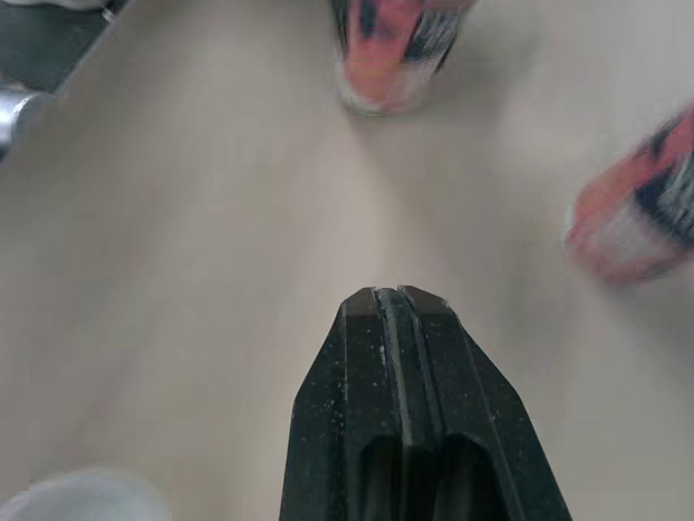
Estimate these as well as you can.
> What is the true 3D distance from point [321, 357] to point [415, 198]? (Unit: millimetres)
approximately 175 mm
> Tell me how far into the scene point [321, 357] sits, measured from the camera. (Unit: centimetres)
approximately 7.0 cm
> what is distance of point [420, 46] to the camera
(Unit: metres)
approximately 0.207 m
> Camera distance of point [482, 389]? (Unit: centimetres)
approximately 6.4 cm
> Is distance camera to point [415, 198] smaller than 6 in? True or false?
false
